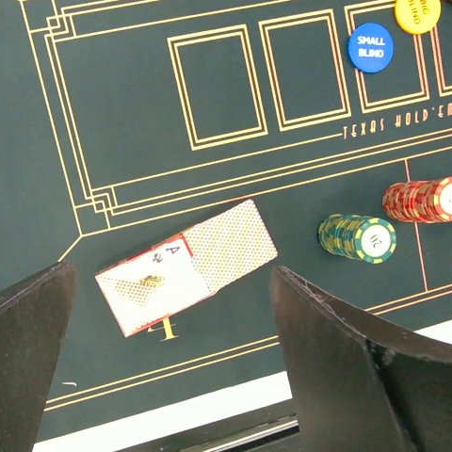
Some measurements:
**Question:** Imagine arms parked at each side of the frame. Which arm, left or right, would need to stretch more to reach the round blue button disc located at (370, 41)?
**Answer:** left

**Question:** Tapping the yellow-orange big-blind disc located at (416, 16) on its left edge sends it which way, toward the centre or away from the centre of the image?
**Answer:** away from the centre

